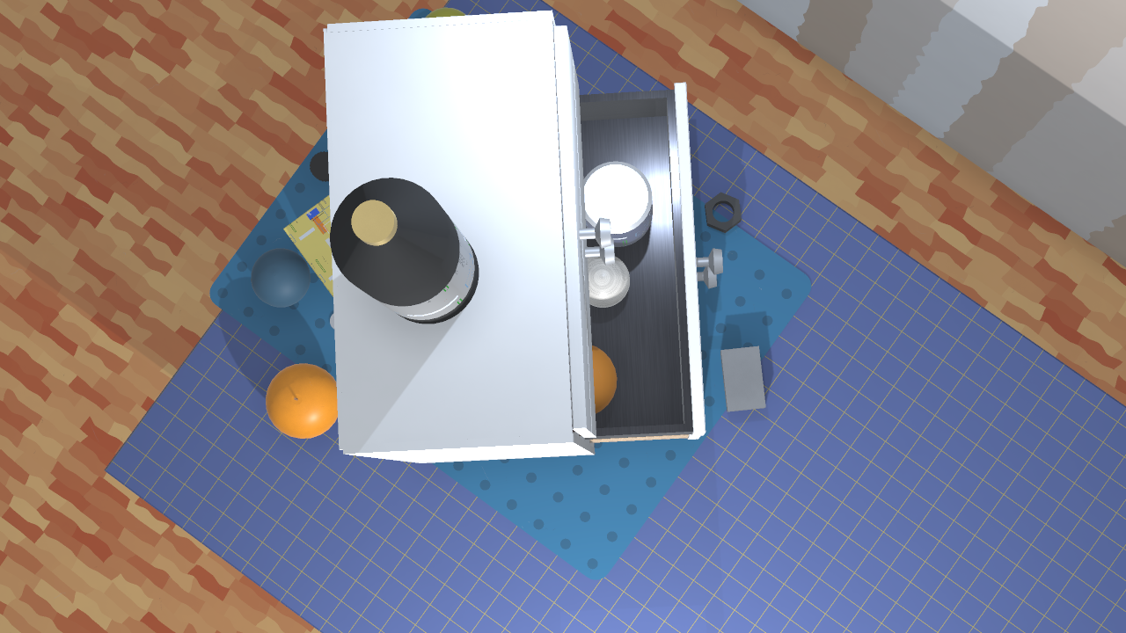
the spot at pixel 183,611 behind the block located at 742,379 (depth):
2.7 feet
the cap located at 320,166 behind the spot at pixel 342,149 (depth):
1.7 feet
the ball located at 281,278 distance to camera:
6.8 feet
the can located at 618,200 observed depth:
6.2 feet
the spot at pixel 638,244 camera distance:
6.5 feet
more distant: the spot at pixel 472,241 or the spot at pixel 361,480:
the spot at pixel 361,480
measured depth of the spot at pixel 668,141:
6.5 feet
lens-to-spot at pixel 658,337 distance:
6.5 feet
